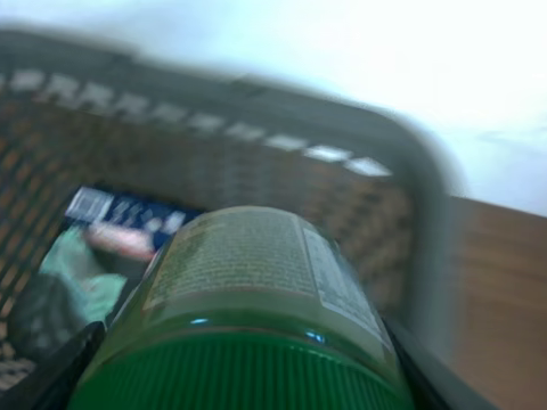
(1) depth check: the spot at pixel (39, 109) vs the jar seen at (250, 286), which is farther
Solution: the spot at pixel (39, 109)
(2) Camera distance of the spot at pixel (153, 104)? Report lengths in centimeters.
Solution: approximately 31.2 cm
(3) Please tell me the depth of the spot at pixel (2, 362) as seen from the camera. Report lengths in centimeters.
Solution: approximately 36.1 cm
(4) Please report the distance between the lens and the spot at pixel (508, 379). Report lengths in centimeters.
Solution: approximately 47.0 cm
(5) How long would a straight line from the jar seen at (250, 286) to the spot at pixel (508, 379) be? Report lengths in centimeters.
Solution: approximately 53.1 cm
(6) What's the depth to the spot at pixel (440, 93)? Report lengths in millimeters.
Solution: approximately 423 mm
